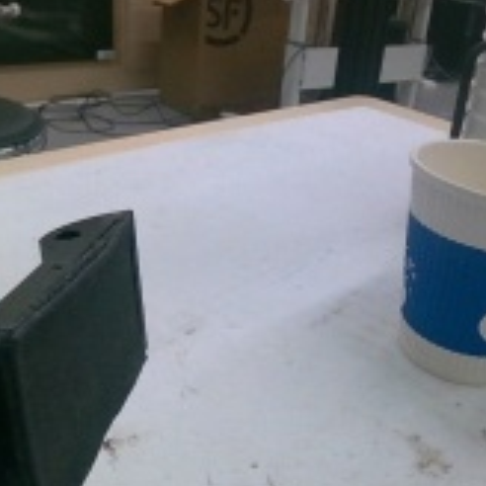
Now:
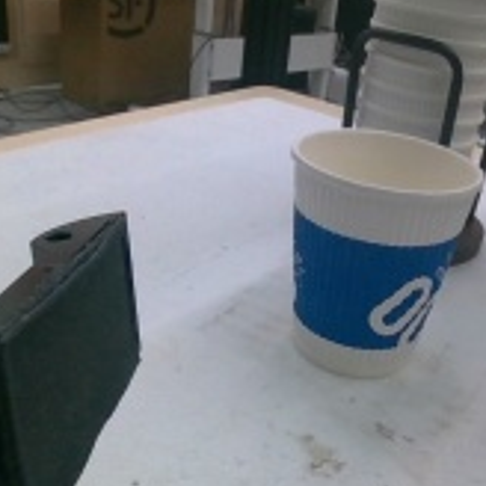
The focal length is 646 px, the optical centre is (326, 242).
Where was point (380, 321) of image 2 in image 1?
out of view
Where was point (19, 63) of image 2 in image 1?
[122, 69]
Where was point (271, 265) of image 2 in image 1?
[376, 269]
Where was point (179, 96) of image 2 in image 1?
[271, 104]
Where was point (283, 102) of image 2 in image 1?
[380, 111]
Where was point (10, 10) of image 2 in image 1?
[116, 19]
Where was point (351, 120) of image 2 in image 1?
[458, 131]
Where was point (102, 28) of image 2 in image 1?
[200, 36]
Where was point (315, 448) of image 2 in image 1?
[422, 449]
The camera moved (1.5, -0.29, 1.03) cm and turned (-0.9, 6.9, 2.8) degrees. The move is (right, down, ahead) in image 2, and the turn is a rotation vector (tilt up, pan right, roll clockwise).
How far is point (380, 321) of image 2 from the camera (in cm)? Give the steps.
Match in image 1: out of view, so can't triangulate
Depth by eye: about 26.5 cm
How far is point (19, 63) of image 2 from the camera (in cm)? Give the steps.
Match in image 1: (122, 69)
Lens distortion: small
Without the rotation = (122, 69) rotated by (0.9, -6.9, -2.8) degrees = (22, 62)
Shift in x = 22 - 19 = 3 px, too small to triangulate
Depth by eye: about 264.7 cm
